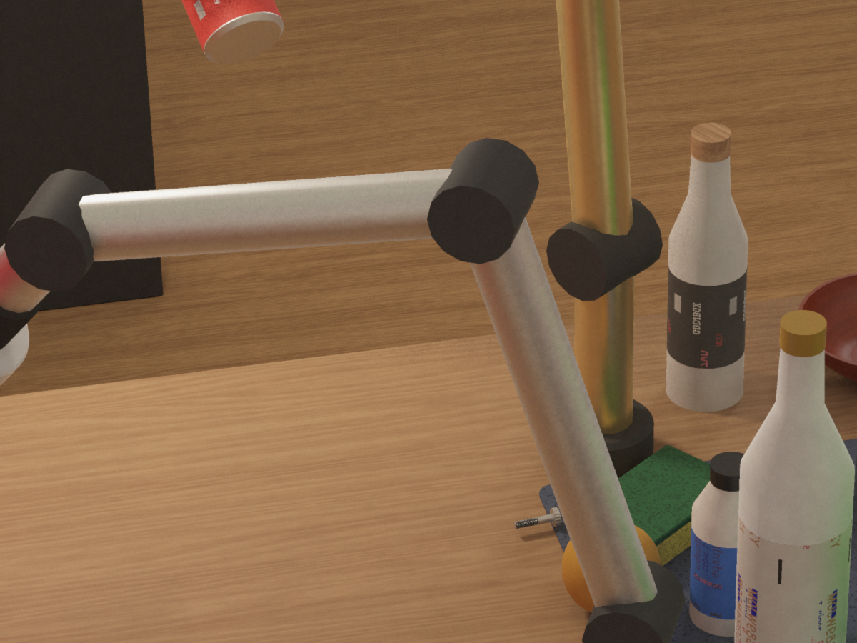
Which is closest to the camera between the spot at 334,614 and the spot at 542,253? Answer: The spot at 334,614.
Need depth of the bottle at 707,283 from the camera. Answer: Roughly 2.74 metres from the viewpoint.
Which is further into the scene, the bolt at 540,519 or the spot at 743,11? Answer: It would be the spot at 743,11.
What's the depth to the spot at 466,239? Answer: Approximately 2.24 metres.
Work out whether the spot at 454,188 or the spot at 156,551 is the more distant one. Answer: Probably the spot at 156,551.
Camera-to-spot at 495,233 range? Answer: The spot at 495,233 sits about 2.23 metres away.
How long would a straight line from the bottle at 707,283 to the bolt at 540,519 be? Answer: Best guess: 0.23 metres.
